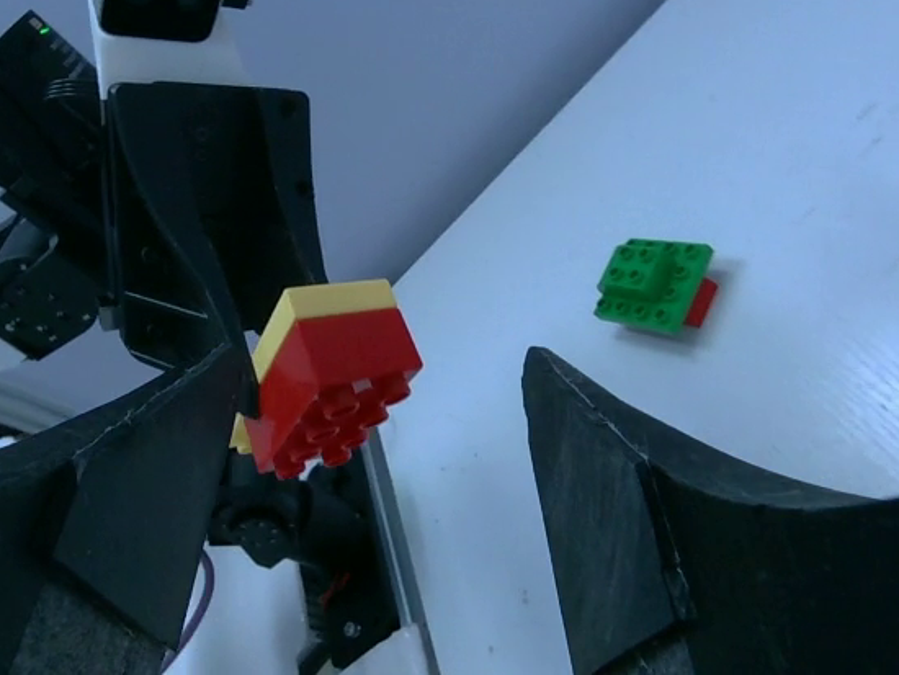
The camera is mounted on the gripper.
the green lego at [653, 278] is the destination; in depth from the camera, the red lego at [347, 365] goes farther
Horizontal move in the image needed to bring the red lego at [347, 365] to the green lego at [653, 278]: right.
